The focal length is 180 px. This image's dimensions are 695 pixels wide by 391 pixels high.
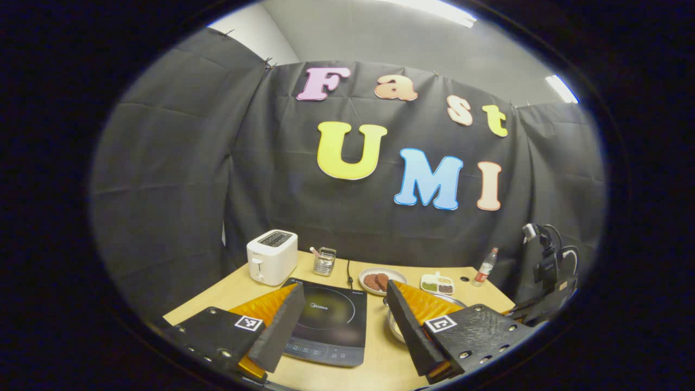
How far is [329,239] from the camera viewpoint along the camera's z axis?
3.022 feet

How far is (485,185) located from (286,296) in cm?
113.3

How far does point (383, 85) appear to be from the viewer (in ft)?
2.624

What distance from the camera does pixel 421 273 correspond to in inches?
30.00

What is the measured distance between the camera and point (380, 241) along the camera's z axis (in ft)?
2.951

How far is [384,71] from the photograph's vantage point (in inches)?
30.84

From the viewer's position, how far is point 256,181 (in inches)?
36.28

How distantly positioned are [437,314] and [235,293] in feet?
2.079

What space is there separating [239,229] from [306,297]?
2.422 ft

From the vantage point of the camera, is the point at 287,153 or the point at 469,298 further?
the point at 287,153

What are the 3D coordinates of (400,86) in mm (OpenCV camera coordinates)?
(323, -772, 789)

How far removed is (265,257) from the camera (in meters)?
0.520

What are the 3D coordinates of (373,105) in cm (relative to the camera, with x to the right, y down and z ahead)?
(14.9, -59.7, 82.2)

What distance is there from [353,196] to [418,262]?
580 mm

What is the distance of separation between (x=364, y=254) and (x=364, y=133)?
741mm

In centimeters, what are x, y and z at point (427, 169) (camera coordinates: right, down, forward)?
(42.7, -18.5, 83.5)

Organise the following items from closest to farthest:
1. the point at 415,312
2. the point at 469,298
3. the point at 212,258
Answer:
the point at 415,312
the point at 469,298
the point at 212,258

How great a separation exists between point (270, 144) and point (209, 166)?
39.3cm

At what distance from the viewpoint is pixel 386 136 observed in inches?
32.93

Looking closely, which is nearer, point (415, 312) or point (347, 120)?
point (415, 312)

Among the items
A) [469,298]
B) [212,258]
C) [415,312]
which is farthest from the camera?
[212,258]

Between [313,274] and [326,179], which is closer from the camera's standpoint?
[313,274]

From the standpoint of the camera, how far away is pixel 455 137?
795 millimetres
